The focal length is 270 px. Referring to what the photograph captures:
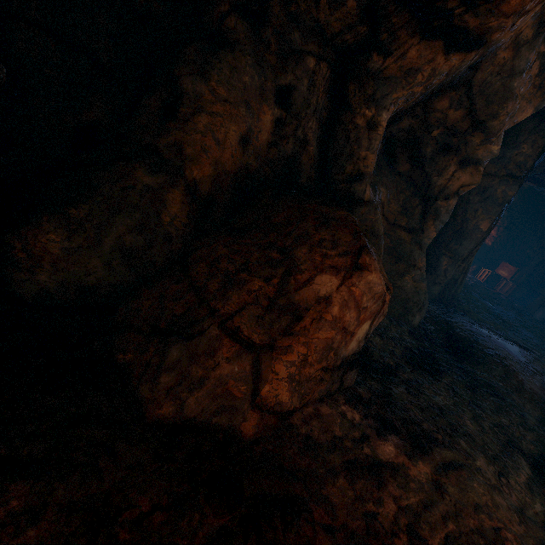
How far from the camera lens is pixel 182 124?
232cm

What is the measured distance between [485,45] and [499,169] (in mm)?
3812

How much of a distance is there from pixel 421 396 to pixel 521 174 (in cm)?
550

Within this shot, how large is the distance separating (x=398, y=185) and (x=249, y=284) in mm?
3634

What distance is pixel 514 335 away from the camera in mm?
6992

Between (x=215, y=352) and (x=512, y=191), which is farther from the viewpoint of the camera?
(x=512, y=191)

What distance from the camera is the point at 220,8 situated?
102 inches

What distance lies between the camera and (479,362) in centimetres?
425

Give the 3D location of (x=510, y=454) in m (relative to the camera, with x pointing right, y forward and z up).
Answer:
(2.29, 2.62, -1.75)

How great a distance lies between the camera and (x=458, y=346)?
4570 millimetres

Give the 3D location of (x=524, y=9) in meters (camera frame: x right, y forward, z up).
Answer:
(2.23, 2.41, 2.32)

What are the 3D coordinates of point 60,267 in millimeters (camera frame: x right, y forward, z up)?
(-1470, 1886, 32)

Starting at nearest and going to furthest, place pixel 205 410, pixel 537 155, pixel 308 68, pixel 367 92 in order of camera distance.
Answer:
1. pixel 205 410
2. pixel 308 68
3. pixel 367 92
4. pixel 537 155

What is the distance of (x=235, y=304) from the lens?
1953 mm

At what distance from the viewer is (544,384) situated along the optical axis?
14.1 ft

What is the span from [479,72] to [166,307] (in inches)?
167

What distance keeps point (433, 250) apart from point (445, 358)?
309 cm

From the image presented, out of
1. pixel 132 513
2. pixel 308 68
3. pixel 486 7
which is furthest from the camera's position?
pixel 308 68

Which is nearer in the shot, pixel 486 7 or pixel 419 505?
pixel 419 505

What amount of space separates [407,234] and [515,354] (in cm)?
307

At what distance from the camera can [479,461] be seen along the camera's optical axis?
7.48ft

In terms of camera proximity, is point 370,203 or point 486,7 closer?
point 486,7

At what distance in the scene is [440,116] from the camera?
3639 mm
